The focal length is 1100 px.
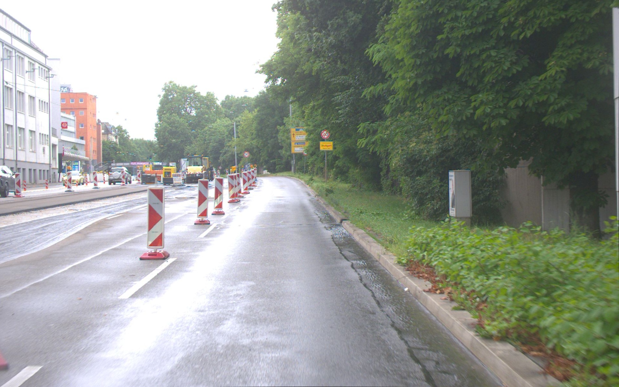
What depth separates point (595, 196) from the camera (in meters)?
22.2

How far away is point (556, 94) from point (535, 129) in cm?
223

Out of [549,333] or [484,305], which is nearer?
[549,333]

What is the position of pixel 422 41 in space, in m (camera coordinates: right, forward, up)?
(2.34, 22.40, 2.98)

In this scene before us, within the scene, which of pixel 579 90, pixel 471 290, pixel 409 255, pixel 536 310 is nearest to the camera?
pixel 536 310

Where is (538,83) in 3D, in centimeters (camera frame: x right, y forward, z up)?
(422, 2021, 192)

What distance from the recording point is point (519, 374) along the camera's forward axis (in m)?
7.73

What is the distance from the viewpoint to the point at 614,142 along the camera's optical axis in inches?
800

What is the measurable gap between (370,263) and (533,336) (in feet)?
29.5

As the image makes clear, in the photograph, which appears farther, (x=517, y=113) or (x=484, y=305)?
(x=517, y=113)

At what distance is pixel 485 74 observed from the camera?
2103 centimetres

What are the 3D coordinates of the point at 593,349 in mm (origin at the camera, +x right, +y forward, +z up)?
(1659, 6411, -923)

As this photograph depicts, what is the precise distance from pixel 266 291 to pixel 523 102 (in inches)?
324

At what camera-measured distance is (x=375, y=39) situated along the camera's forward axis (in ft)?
104

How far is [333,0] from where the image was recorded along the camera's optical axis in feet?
105

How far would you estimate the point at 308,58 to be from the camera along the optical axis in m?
53.3

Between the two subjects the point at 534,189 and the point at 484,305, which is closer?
the point at 484,305

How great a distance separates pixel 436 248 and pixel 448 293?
2747mm

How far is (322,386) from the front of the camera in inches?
308

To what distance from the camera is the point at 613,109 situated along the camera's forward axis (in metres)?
20.5

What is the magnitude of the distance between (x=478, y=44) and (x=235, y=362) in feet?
43.8

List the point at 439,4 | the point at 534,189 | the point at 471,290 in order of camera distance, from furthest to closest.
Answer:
the point at 534,189
the point at 439,4
the point at 471,290

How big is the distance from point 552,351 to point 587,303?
1.22 m
